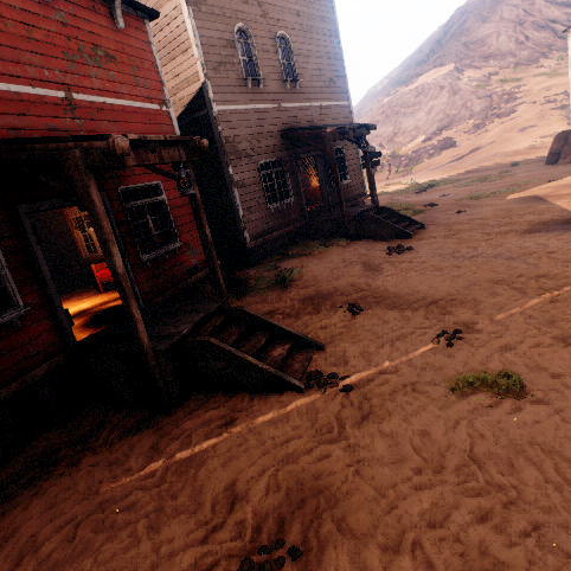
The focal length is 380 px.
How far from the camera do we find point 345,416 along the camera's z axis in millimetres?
4396

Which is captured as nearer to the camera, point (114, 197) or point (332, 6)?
point (114, 197)

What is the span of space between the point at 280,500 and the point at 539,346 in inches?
145

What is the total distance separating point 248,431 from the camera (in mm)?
4484

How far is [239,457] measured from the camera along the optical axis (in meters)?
4.09

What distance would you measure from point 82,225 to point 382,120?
44238mm

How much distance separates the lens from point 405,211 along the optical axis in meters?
16.3

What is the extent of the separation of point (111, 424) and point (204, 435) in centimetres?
160

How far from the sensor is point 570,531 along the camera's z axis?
2758mm

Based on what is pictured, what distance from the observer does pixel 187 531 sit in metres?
3.34

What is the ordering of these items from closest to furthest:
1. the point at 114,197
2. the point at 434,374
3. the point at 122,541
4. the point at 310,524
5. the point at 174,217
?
the point at 310,524, the point at 122,541, the point at 434,374, the point at 114,197, the point at 174,217

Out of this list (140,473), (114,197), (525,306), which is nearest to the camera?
(140,473)

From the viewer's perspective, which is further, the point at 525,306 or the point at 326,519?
the point at 525,306

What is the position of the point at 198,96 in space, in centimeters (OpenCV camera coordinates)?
(-254, -548, 1071)

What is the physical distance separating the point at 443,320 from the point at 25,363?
20.7ft

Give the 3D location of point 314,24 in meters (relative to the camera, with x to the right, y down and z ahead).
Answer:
(1.07, -9.92, 14.23)

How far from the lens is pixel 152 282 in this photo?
25.8 feet

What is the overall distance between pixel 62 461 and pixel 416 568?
4.24 m

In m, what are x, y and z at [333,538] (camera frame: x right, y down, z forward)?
(0.36, 1.95, 3.01)

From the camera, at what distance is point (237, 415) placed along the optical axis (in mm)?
4809

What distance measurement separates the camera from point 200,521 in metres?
3.41

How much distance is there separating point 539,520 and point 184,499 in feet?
9.68

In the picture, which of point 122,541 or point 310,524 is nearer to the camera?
point 310,524
